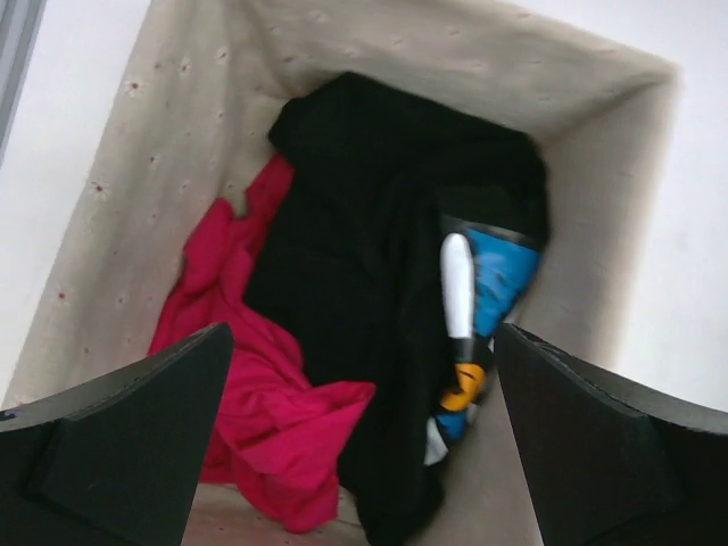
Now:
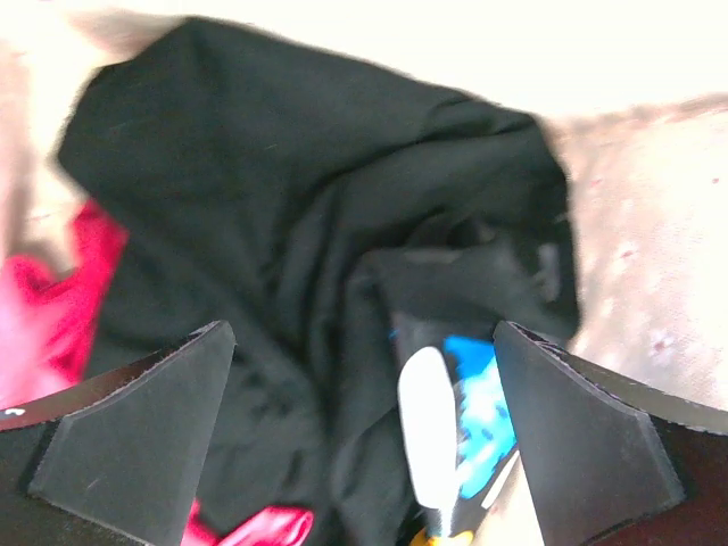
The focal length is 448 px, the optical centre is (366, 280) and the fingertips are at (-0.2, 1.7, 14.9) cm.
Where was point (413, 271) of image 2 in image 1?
[453, 194]
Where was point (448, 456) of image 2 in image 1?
[469, 304]
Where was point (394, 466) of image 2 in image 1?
[436, 316]
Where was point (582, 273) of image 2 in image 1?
[552, 215]
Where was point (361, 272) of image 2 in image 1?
[423, 198]
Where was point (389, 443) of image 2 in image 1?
[434, 301]
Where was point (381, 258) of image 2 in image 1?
[436, 187]
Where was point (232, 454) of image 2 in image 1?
[335, 319]
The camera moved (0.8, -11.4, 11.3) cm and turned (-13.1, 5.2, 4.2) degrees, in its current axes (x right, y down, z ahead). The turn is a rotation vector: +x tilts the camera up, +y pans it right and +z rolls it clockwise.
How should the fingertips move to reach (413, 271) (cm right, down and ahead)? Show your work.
Match in image 1: (453, 194)
Lens distortion: small
Without the rotation = (453, 194) rotated by (13.1, -5.2, -4.2) degrees = (405, 78)
Disparity in y = 78 - 271 = -193 px
Pixels from centre = 78 - 280 = -202 px
Depth = (focal length × move down - pixels from centre × move ahead) / disparity = (448 × (-11.4) - (-202) × 11.3) / (-193) = (-5107.2 - (-2282.6)) / (-193) = -2824.6 / (-193) = 14.6 cm
Right of the camera = (x - centre x) × depth / focal length = (413 - 366) × 14.6 / 448 = 1.5 cm
Down from the camera = (y - centre y) × depth / focal length = (271 - 280) × 14.6 / 448 = -0.3 cm
Offset = (right, down, depth) - fingertips = (1.5, -0.3, 14.6) - (-0.2, 1.7, 14.9) = (1.7, -2.0, -0.3) cm
Between the fingers? maybe
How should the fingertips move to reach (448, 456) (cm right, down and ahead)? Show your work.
Match in image 1: (469, 304)
Lens distortion: small
Without the rotation = (469, 304) rotated by (13.1, -5.2, -4.2) degrees = (426, 195)
Disparity in y = 195 - 456 = -261 px
Pixels from centre = 195 - 280 = -85 px
Depth = (focal length × move down - pixels from centre × move ahead) / disparity = (448 × (-11.4) - (-85) × 11.3) / (-261) = (-5107.2 - (-960.5)) / (-261) = -4146.7 / (-261) = 15.9 cm
Right of the camera = (x - centre x) × depth / focal length = (448 - 366) × 15.9 / 448 = 2.9 cm
Down from the camera = (y - centre y) × depth / focal length = (456 - 280) × 15.9 / 448 = 6.2 cm
Offset = (right, down, depth) - fingertips = (2.9, 6.2, 15.9) - (-0.2, 1.7, 14.9) = (3.1, 4.5, 1.0) cm
Between the fingers? no
